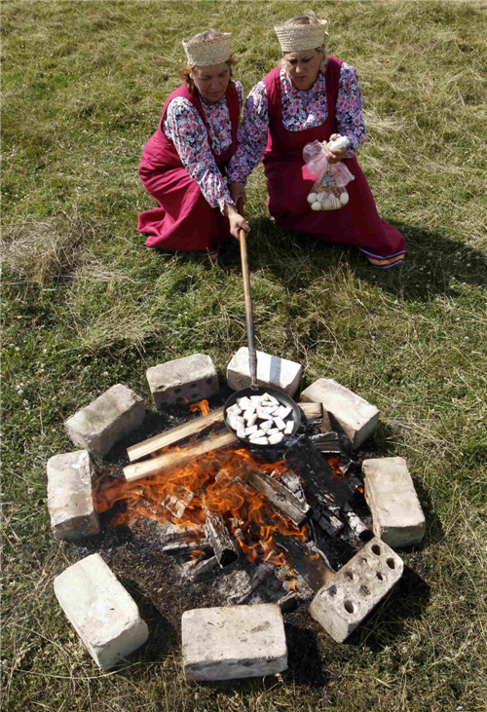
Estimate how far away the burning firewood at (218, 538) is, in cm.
276.3
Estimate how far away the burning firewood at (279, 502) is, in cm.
282.4
